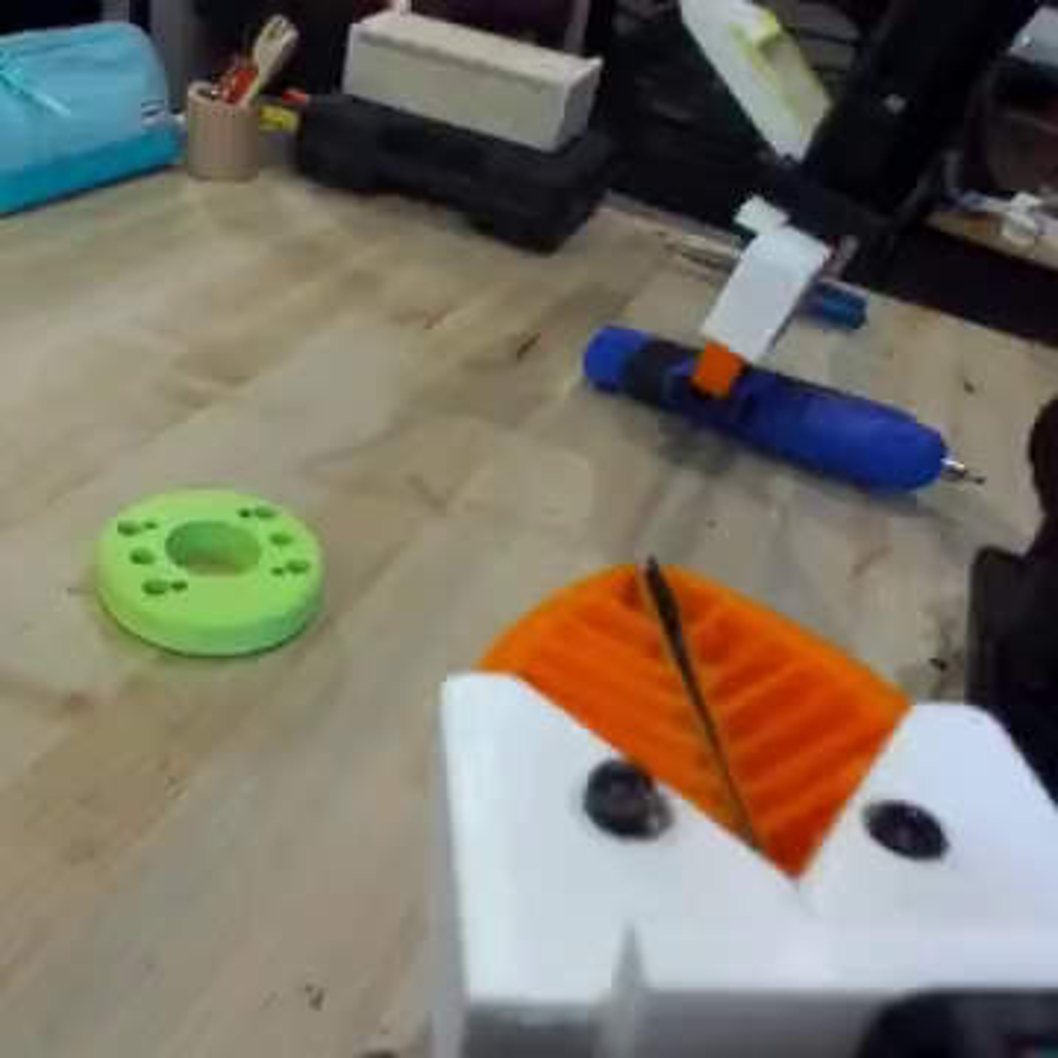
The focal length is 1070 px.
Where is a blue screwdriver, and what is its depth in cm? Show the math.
Position in the image: (806, 424)
Edges: (586, 350), (979, 481)
Span in the image = √((979 − 586)² + (481 − 350)²) = 414 px
Physical span ≈ 24.3 cm
Depth = focal length × physical span ÷ span in the image = 1070 × 24.3 ÷ 414 = 62.8 cm
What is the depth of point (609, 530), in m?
0.513
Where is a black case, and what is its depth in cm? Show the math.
Position in the image: (527, 192)
Edges: (293, 152), (602, 197)
Span in the image = √((602 − 293)² + (197 − 152)²) = 312 px
Physical span ≈ 24.4 cm
Depth = focal length × physical span ÷ span in the image = 1070 × 24.4 ÷ 312 = 83.7 cm
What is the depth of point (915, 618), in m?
0.499
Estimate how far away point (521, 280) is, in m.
0.748
